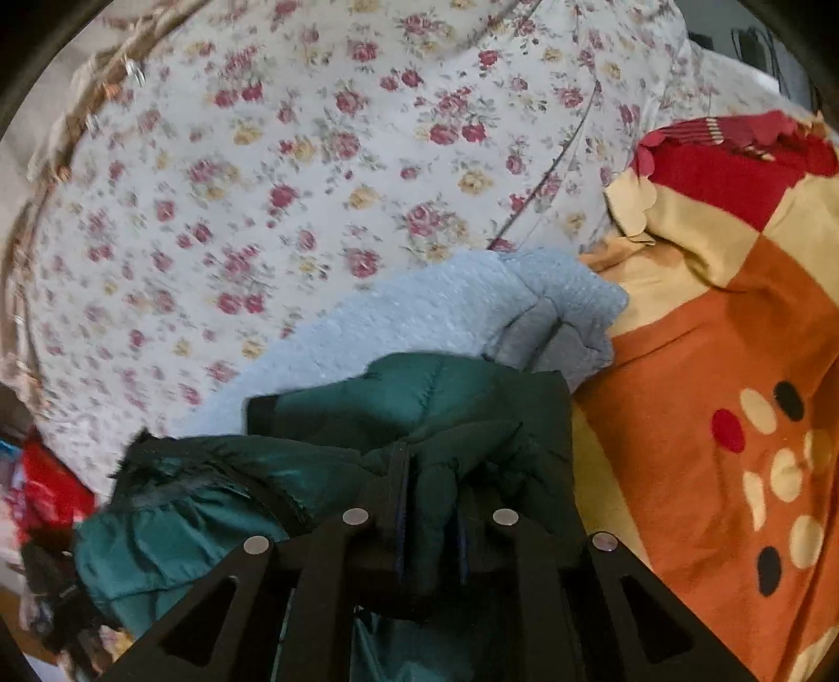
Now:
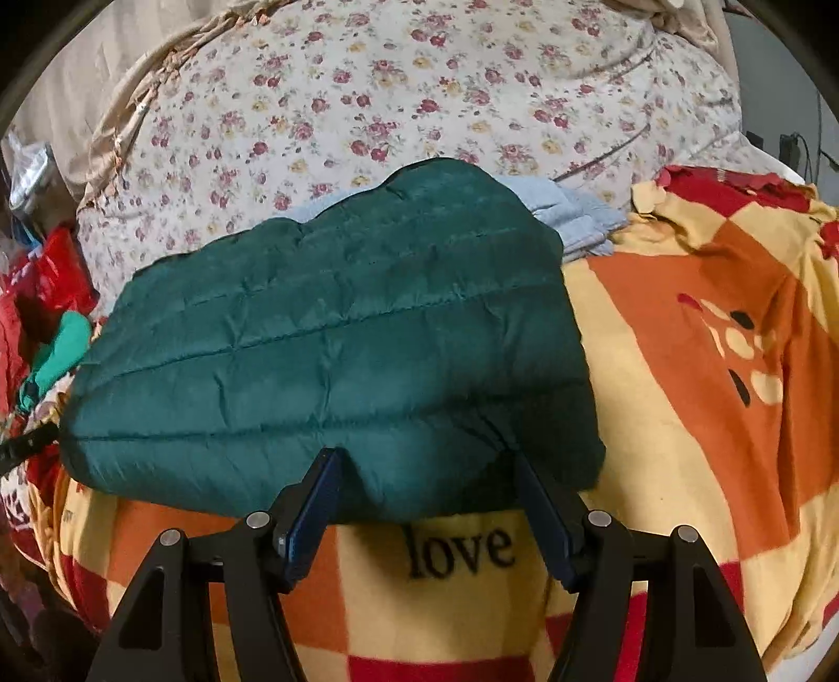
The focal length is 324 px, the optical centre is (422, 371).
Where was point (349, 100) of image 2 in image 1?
[187, 241]
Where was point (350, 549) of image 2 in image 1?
out of view
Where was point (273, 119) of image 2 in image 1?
[129, 298]
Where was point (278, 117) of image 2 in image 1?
[132, 293]
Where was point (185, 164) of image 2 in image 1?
[89, 367]
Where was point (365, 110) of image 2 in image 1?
[210, 245]
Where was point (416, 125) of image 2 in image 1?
[278, 236]
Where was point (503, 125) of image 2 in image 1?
[392, 178]
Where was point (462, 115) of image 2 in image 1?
[331, 189]
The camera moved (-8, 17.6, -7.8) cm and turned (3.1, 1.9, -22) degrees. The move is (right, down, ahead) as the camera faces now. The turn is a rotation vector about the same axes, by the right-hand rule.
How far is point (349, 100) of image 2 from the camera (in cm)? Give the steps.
Same point in image 1: (187, 241)
Lens distortion: too large to triangulate
Estimated depth ≈ 32.4 cm
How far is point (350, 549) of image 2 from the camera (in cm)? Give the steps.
Same point in image 1: out of view, so can't triangulate
Estimated depth ≈ 14.1 cm
